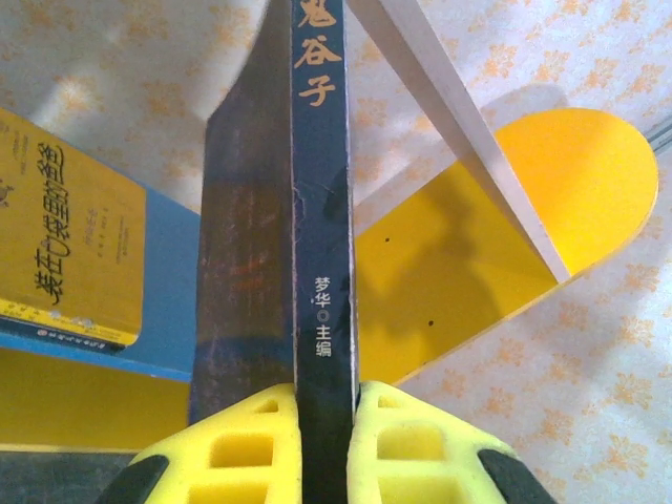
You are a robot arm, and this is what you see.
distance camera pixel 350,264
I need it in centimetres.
It's roughly 8.2 centimetres from the lens.
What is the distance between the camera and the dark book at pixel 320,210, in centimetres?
Depth: 8.5 centimetres.
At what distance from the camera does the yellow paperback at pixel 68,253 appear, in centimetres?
25.1 centimetres.
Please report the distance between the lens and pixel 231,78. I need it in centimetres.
The depth is 52.4 centimetres.
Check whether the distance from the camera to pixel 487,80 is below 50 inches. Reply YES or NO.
YES
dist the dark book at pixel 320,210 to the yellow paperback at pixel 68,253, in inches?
About 9.1 inches apart.
